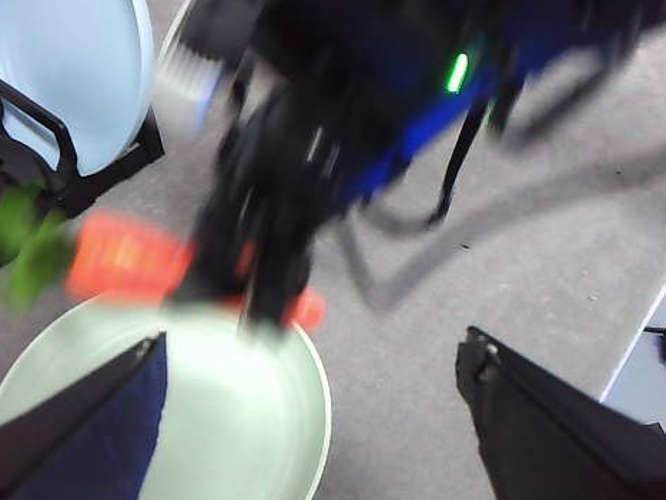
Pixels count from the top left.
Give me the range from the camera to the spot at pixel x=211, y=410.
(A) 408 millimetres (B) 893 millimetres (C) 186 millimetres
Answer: A
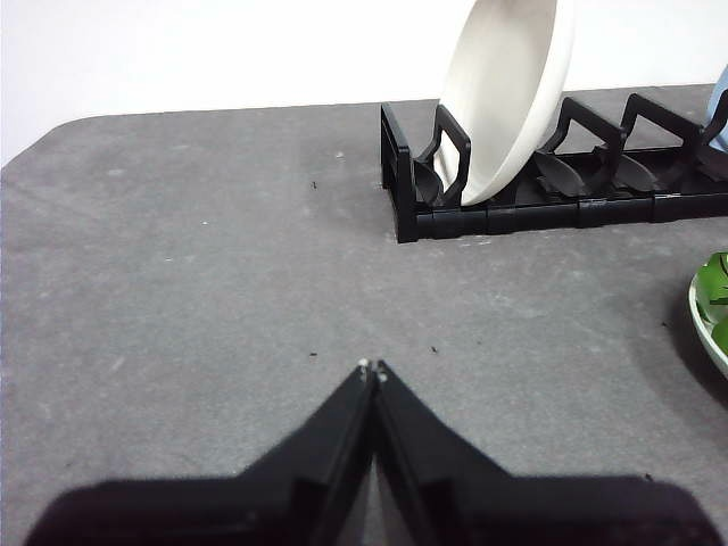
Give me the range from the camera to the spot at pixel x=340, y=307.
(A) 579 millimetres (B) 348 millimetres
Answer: B
